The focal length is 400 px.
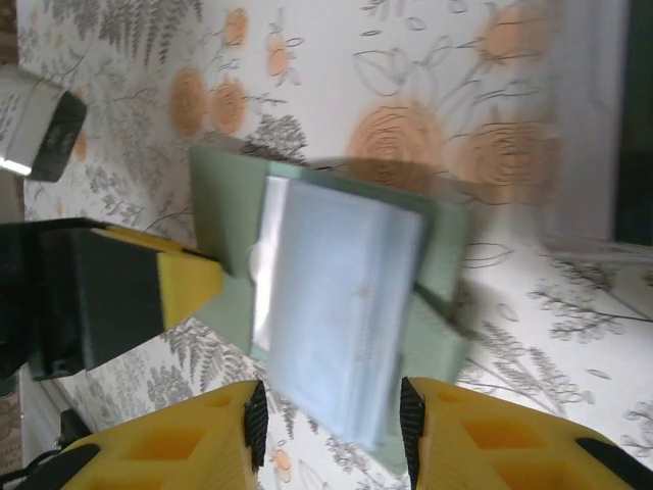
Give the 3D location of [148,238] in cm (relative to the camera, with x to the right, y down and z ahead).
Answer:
(-9.8, -0.3, 21.5)

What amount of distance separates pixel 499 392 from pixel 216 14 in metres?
0.22

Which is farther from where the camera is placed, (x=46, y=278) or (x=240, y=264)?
(x=240, y=264)

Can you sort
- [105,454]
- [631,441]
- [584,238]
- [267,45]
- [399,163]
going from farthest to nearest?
[267,45]
[399,163]
[631,441]
[584,238]
[105,454]

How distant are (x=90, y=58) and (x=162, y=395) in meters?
0.27

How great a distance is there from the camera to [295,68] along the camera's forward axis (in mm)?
179

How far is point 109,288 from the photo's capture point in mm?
166

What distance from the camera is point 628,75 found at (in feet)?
0.24

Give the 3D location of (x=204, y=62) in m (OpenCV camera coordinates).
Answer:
(-0.070, -0.102, 0.222)

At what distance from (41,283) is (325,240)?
0.12 m

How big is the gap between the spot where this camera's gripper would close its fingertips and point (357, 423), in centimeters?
6.8

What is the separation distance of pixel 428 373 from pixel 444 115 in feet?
0.29

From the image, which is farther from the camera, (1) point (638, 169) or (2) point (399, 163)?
(2) point (399, 163)

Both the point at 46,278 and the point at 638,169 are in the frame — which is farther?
the point at 46,278

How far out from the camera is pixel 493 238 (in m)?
0.13

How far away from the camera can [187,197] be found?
9.69 inches

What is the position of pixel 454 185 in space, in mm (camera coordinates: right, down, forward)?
(43, -20, 137)

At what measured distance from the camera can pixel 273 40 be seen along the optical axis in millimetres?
186

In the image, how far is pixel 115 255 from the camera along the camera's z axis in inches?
6.54

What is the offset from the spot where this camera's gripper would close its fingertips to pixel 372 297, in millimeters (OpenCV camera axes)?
(14, -17, 44)

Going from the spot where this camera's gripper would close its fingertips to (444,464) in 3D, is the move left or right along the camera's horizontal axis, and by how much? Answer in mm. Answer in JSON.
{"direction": "right", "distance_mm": 17}

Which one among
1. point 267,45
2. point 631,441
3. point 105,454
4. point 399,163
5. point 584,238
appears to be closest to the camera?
point 105,454

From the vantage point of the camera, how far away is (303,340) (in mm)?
166

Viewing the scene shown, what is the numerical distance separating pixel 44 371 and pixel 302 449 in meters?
0.12

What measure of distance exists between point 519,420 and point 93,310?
6.38 inches

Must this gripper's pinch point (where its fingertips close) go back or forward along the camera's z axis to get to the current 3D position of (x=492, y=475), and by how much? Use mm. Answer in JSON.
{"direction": "back", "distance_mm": 39}

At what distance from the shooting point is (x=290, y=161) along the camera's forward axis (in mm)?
187
